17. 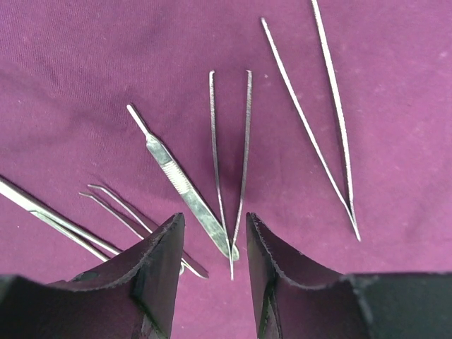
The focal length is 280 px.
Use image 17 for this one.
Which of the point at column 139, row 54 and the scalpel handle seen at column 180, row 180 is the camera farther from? The scalpel handle seen at column 180, row 180.
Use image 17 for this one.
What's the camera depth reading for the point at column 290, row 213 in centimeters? Roughly 16.6 centimetres.
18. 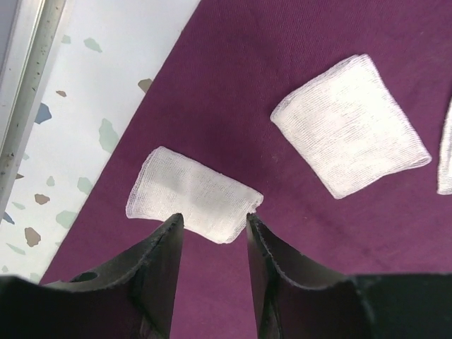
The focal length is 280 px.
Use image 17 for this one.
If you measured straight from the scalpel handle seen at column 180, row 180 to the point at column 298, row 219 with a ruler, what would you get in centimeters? Roughly 7.5 centimetres.
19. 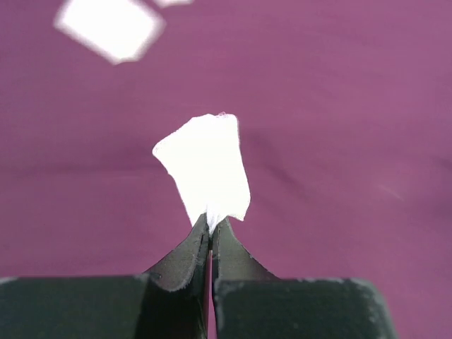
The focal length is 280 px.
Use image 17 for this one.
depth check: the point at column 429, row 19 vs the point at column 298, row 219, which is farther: The point at column 298, row 219.
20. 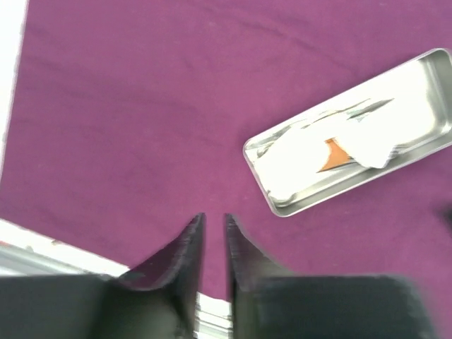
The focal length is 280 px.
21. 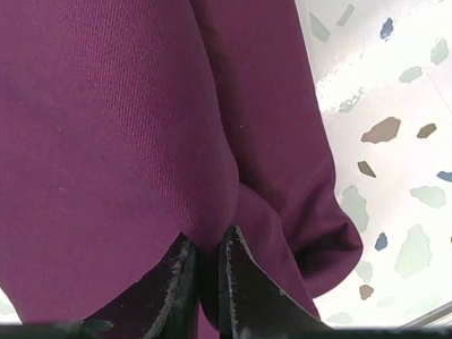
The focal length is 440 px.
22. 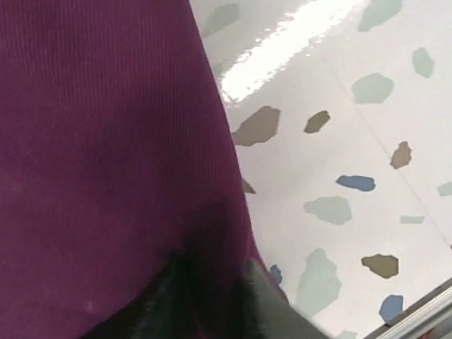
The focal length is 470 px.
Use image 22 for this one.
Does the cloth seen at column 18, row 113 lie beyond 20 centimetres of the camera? No.
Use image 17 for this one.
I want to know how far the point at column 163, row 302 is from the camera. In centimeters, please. Roughly 9.6 centimetres.
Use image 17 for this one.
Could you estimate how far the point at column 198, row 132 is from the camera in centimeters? Roughly 13.7 centimetres.
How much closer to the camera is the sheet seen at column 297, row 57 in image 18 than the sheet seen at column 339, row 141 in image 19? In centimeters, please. 17.6 centimetres.
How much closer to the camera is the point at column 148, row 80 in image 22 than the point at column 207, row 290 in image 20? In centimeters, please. 19.0 centimetres.
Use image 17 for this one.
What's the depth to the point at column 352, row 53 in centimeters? Roughly 11.9 centimetres.
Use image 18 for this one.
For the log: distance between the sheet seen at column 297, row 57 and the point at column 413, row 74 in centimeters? Roughly 5.2 centimetres.
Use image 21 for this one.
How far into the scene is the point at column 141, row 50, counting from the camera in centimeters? Roughly 13.8 centimetres.
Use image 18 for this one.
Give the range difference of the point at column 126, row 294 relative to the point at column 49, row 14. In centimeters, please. Roughly -6.5 centimetres.
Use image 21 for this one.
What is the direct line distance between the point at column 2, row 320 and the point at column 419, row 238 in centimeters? Roughly 26.9 centimetres.
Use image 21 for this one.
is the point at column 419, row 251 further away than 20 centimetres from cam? Yes.
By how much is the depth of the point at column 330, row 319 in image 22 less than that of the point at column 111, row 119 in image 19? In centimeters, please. 7.0 centimetres.
